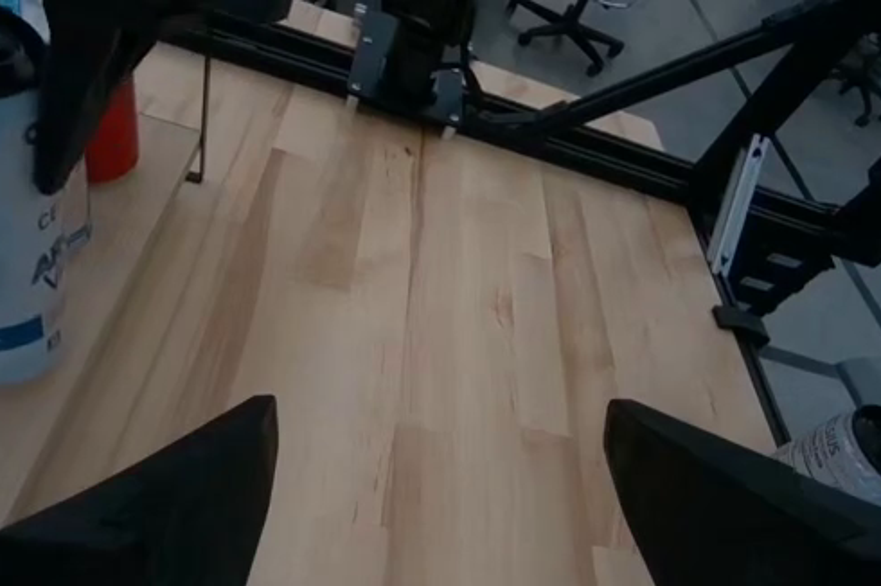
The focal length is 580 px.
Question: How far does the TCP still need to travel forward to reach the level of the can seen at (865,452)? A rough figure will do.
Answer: Around 15cm.

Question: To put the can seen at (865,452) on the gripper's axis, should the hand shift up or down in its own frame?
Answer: Down.

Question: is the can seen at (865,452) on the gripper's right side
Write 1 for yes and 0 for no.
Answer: 1

